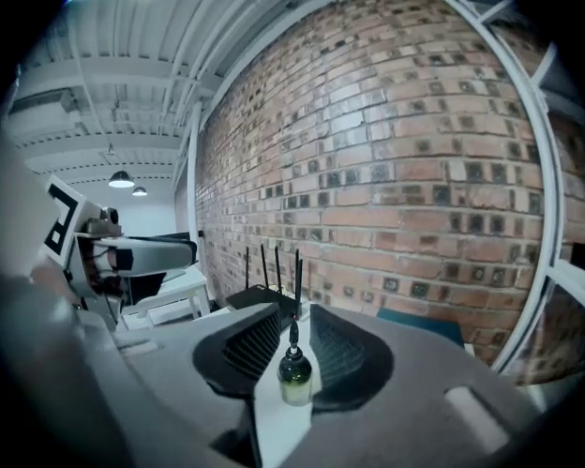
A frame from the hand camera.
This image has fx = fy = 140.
So how far away from us is pixel [288, 255] in this picture?
~60.0 cm.

So how far away from us is pixel [255, 253] in this picture?
~77.8 cm.

So how far away from us is pixel [224, 155] in this picture?
~96.8 cm.

